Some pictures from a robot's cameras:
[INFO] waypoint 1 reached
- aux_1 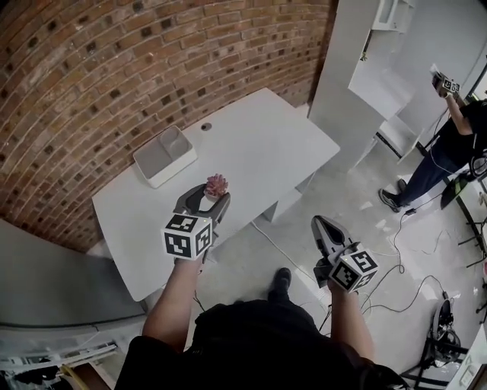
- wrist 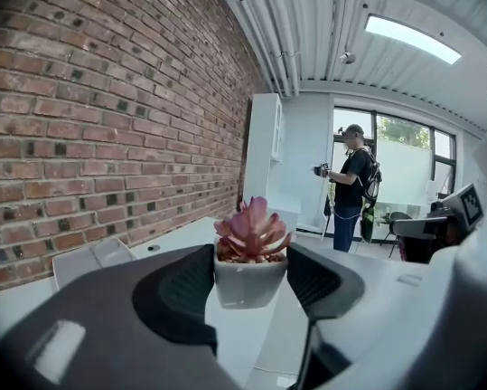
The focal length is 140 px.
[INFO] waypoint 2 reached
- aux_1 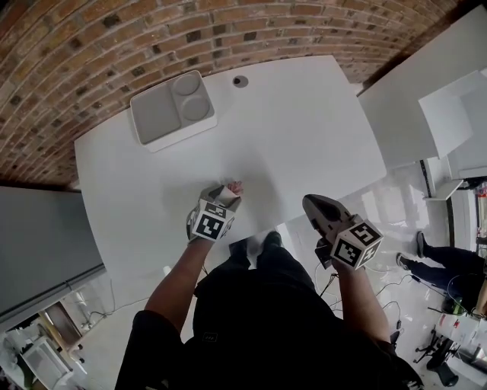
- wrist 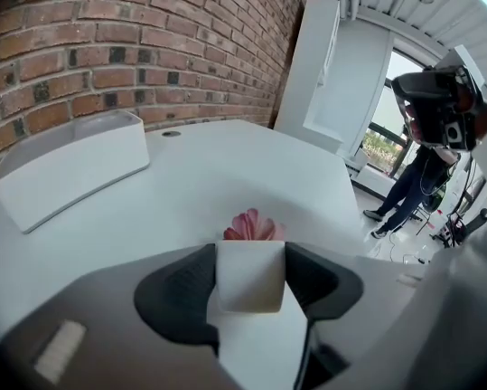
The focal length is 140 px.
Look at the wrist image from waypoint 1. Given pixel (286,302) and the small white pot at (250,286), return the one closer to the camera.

The small white pot at (250,286).

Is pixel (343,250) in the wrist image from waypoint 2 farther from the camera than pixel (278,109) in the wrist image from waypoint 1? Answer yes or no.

No.

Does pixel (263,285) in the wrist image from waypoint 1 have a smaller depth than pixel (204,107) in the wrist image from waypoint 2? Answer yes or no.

Yes.

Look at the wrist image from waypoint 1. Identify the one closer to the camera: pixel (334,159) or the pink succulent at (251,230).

The pink succulent at (251,230).

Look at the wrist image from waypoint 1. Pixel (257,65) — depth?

Roughly 1279 mm.

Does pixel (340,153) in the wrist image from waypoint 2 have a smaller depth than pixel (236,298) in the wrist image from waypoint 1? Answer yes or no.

No.

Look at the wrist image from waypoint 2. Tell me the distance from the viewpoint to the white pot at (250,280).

Roughly 82 mm.

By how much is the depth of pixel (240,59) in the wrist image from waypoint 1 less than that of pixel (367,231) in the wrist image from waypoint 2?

457 mm.

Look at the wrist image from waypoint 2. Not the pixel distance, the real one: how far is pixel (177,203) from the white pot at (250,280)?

Roughly 144 mm.

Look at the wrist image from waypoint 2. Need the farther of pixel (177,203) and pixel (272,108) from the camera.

Pixel (272,108).

